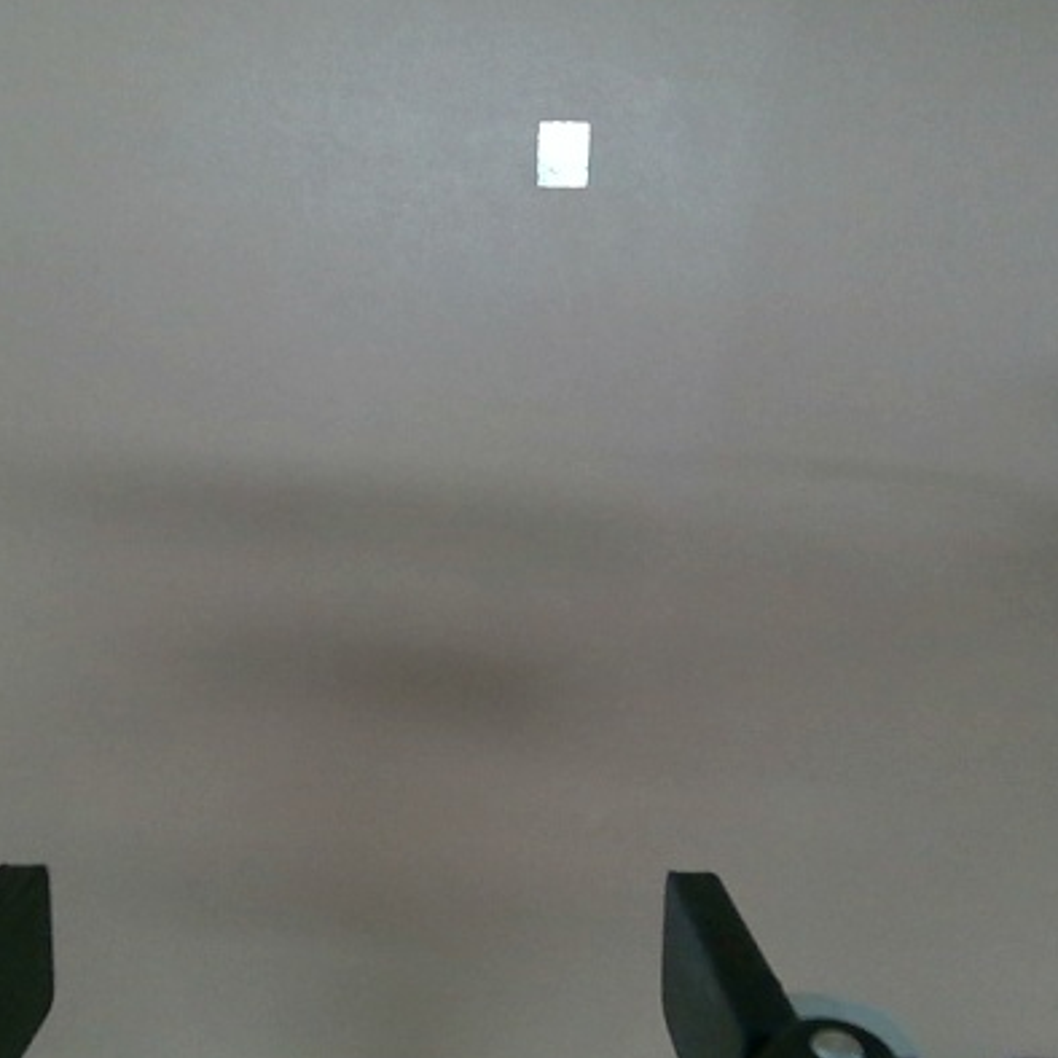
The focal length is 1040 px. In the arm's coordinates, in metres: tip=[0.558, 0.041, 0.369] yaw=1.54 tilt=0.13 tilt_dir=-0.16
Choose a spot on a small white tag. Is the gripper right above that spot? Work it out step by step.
Small white tag: pixel (565, 143)
Where the gripper would land: (419, 457)
Offset right in the picture ≈ 0.073 m
Offset up in the picture ≈ 0.152 m
Picture right, in the arm's axes = (cos(yaw), sin(yaw)) = (cos(1.54), sin(1.54)) = (0.031, 1.000)
Picture up, in the arm's axes = (-sin(yaw), cos(yaw)) = (-1.000, 0.031)
Move = offset right * picture right + offset up * picture up = 0.073 * (0.031, 1.000) + 0.152 * (-1.000, 0.031) = (-0.150, 0.078) m
Goal = tip + move = (0.558, 0.041) + (-0.150, 0.078) = (0.408, 0.119) m
Length of the move = sqrt((-0.150)^2 + 0.078^2) = 0.169 m
Lined up (within 0.02 m)? 0.169 >= 0.02, so no
